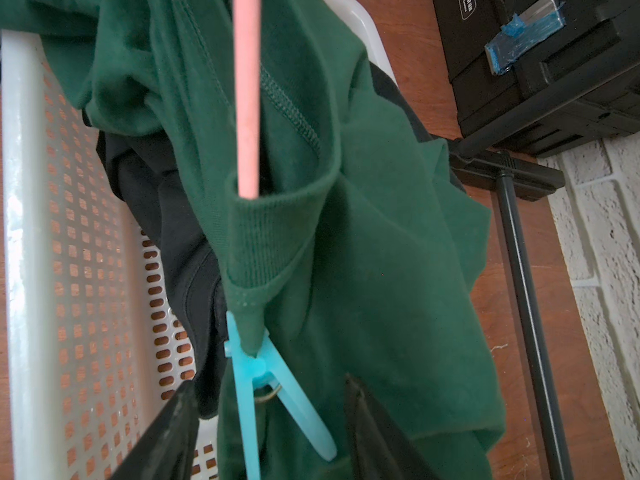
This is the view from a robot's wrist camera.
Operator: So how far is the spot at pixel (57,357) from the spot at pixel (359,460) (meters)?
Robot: About 0.14 meters.
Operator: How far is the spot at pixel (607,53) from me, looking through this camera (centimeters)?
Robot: About 27 centimeters.
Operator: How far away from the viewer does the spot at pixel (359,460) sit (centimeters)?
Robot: About 9 centimeters.
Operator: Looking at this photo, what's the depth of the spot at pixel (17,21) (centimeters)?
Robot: About 12 centimeters.
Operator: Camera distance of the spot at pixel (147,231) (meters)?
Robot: About 0.19 meters.
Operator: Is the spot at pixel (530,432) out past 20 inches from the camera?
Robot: No.
